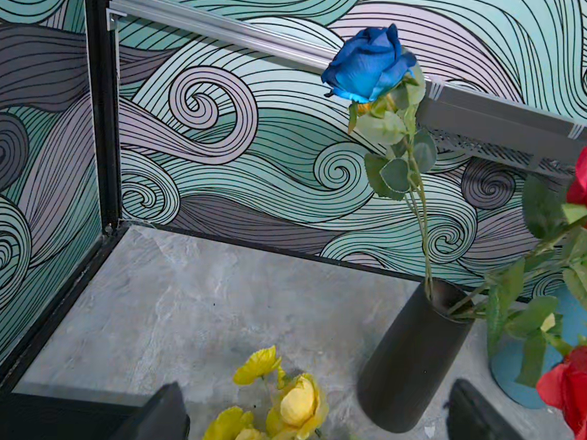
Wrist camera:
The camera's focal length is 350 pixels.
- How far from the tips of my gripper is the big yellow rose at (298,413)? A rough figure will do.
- 16 in
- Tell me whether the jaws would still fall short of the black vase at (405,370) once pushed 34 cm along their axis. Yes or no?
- no
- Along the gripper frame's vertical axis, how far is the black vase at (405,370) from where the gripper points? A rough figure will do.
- down by 12 in
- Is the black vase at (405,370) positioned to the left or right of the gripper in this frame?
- right
